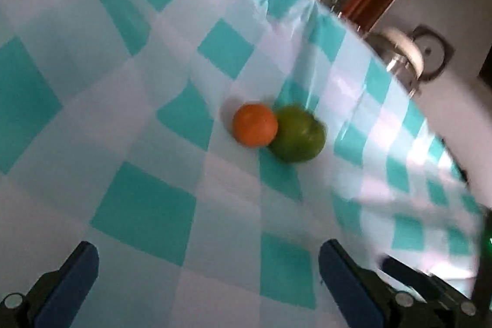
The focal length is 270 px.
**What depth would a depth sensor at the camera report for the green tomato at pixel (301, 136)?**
264 mm.

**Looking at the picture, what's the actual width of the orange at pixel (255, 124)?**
46 mm.

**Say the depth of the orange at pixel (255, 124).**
252 mm.

